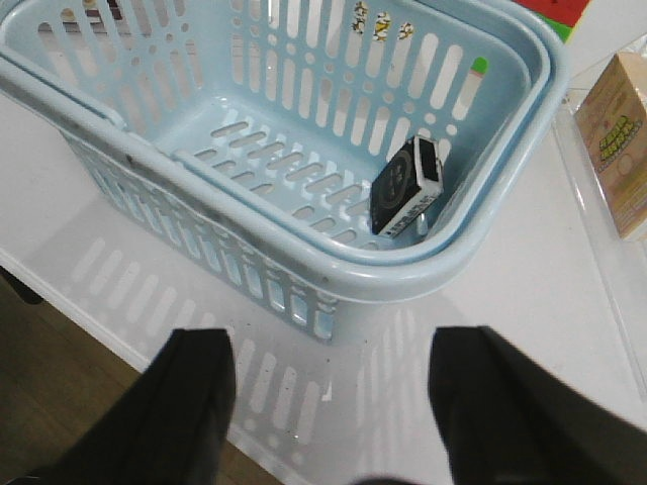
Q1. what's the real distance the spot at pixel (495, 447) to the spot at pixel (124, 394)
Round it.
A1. around 6 centimeters

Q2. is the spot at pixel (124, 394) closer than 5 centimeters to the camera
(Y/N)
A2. N

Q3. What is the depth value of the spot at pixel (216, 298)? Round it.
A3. around 40 centimeters

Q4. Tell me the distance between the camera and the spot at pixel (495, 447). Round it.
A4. around 8 centimeters

